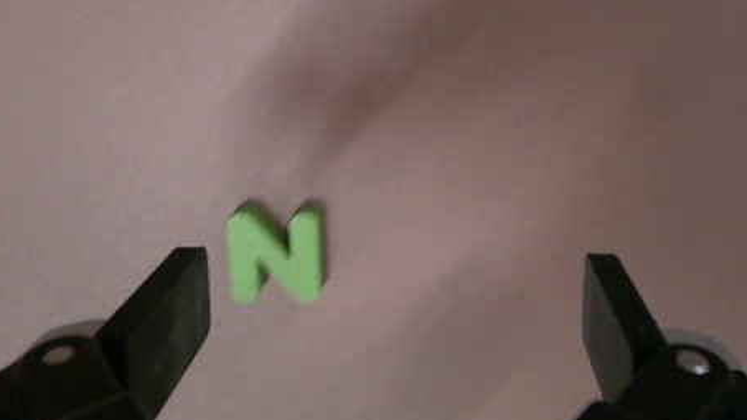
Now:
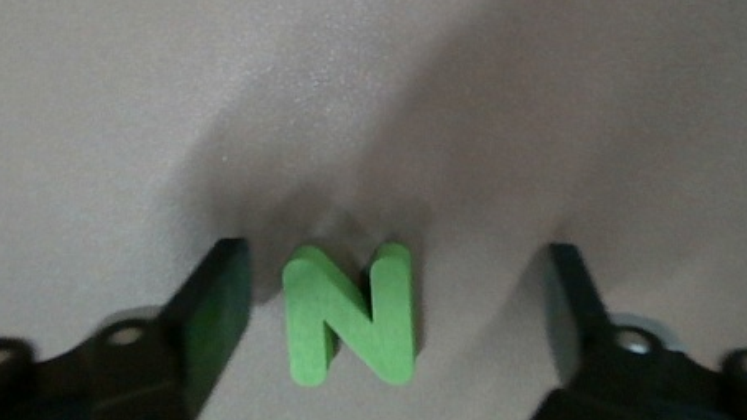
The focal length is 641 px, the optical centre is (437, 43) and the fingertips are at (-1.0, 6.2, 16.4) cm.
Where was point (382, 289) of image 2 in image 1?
[298, 239]
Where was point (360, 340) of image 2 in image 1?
[282, 273]
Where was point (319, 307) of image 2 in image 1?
[252, 251]
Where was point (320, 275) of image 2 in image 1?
[254, 229]
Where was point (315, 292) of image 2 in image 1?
[250, 241]
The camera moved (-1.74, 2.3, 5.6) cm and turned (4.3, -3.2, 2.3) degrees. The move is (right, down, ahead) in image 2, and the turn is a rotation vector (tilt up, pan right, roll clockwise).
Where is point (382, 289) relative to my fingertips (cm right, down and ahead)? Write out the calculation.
Same point in image 1: (298, 239)
Lens distortion: small
Without the rotation = (298, 239) rotated by (-4.3, 3.2, -2.3) degrees = (341, 295)
Parallax in x = 341 - 382 = -41 px
Pixels from centre = 341 - 437 = -96 px
Depth = (focal length × move right - pixels from centre × move ahead) / parallax = (641 × (-1.74) - (-96) × 5.6) / (-41) = (-1115.34 - (-537.6)) / (-41) = -577.74 / (-41) = 14.1 cm
Right of the camera = (x - centre x) × depth / focal length = (382 - 437) × 14.1 / 641 = -1.2 cm
Down from the camera = (y - centre y) × depth / focal length = (289 - 43) × 14.1 / 641 = 5.4 cm
Offset = (right, down, depth) - fingertips = (-1.2, 5.4, 14.1) - (-1.0, 6.2, 16.4) = (-0.2, -0.8, -2.3) cm
Would closing now pinch that exact spot? yes
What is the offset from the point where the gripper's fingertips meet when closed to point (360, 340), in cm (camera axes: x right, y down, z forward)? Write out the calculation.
Same point in image 1: (282, 273)
Lens distortion: small
Without the rotation = (282, 273) rotated by (-4.3, 3.2, -2.3) degrees = (326, 331)
Parallax in x = 326 - 360 = -34 px
Pixels from centre = 326 - 437 = -111 px
Depth = (focal length × move right - pixels from centre × move ahead) / parallax = (641 × (-1.74) - (-111) × 5.6) / (-34) = (-1115.34 - (-621.6)) / (-34) = -493.74 / (-34) = 14.5 cm
Right of the camera = (x - centre x) × depth / focal length = (360 - 437) × 14.5 / 641 = -1.7 cm
Down from the camera = (y - centre y) × depth / focal length = (340 - 43) × 14.5 / 641 = 6.7 cm
Offset = (right, down, depth) - fingertips = (-1.7, 6.7, 14.5) - (-1.0, 6.2, 16.4) = (-0.7, 0.5, -1.9) cm
Would closing now pinch that exact spot? yes
